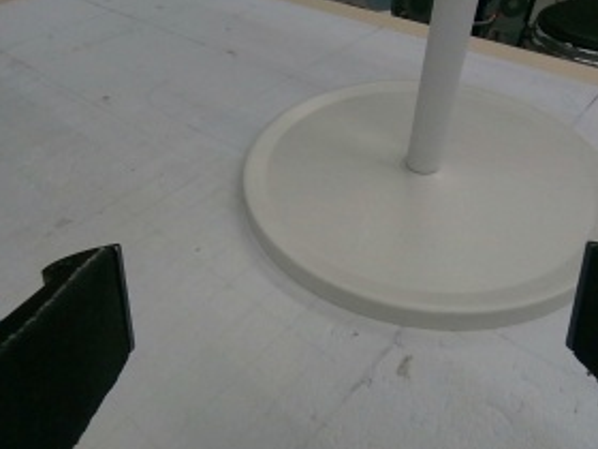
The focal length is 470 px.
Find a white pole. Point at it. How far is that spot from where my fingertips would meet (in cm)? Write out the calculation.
Where the fingertips would meet: pixel (334, 268), depth ≈ 11.2 cm
White pole: pixel (453, 7), depth ≈ 20.2 cm
Forward = object depth − fingertip depth = 20.2 − 11.2 = 9.0 cm
Right of the fingertips ≈ 5.9 cm
Down from the fingertips ≈ -10.9 cm
Straight-line distance = √(forward² + right² + down²) = √(9.0² + 5.9² + (-10.9)²) = 15.3 cm
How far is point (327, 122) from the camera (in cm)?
30.4
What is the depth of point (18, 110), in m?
0.357
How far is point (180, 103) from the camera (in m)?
0.353
